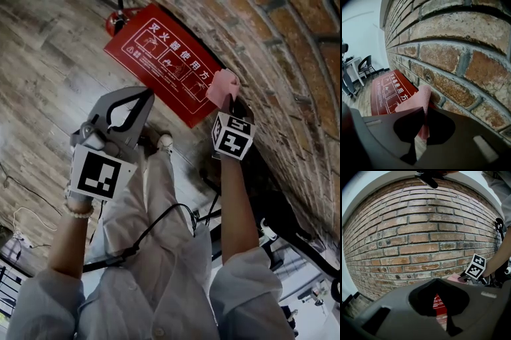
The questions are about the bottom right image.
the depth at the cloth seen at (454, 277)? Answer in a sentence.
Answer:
The cloth seen at (454, 277) has a depth from the camera of 27.4 centimeters.
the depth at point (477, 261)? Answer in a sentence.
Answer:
Point (477, 261) has a depth from the camera of 13.2 centimeters.
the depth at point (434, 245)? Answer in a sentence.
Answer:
Point (434, 245) has a depth from the camera of 28.0 centimeters.
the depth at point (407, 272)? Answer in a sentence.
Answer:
Point (407, 272) has a depth from the camera of 31.8 centimeters.
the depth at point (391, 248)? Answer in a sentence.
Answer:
Point (391, 248) has a depth from the camera of 28.5 centimeters.
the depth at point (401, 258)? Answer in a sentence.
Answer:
Point (401, 258) has a depth from the camera of 29.7 centimeters.
